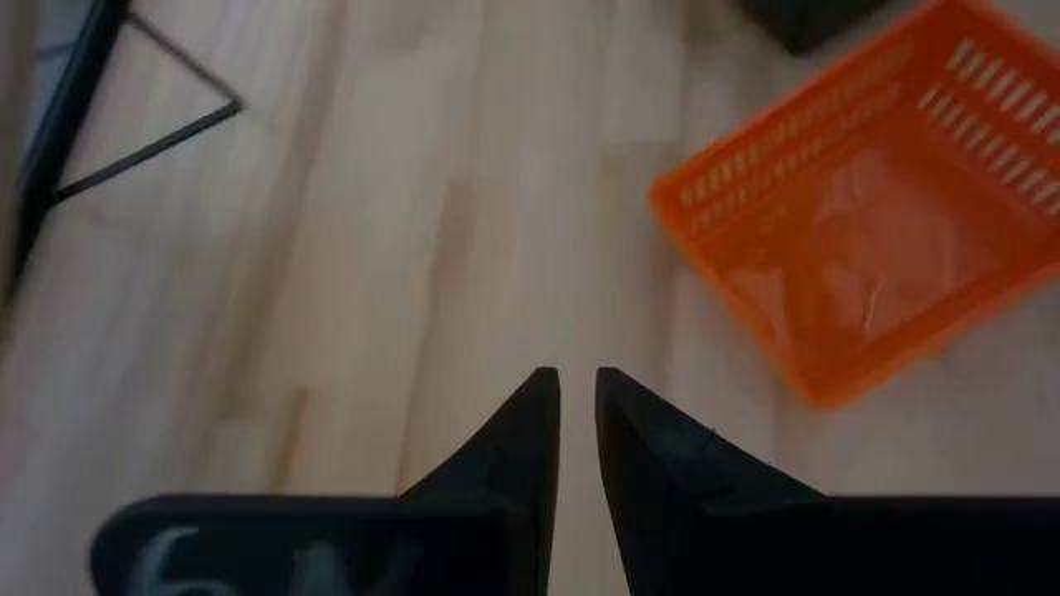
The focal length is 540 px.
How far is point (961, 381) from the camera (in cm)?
23.1
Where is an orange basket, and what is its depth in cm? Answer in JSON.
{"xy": [858, 217], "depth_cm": 26.0}
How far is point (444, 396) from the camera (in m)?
0.300
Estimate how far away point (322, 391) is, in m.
0.324
